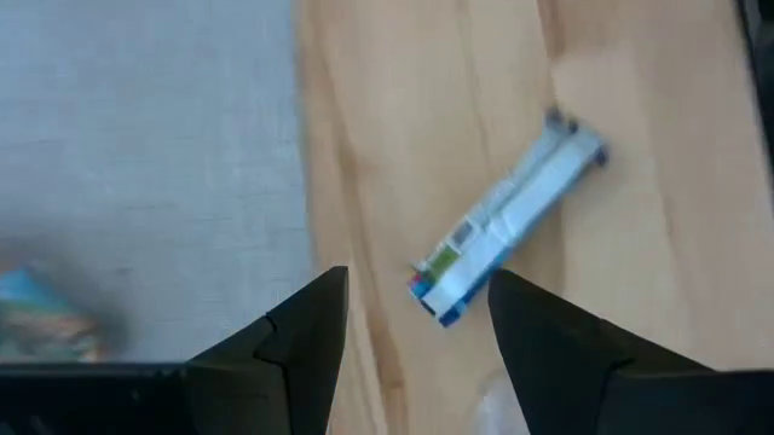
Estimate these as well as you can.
Q: How far do I need to slide sideways to line up with the white-and-blue bar seen at (508, 218)?
A: 5.9 centimetres right
Q: How far should the end effector advance along its axis to be level with the white-and-blue bar seen at (508, 218)?
A: about 12.1 centimetres
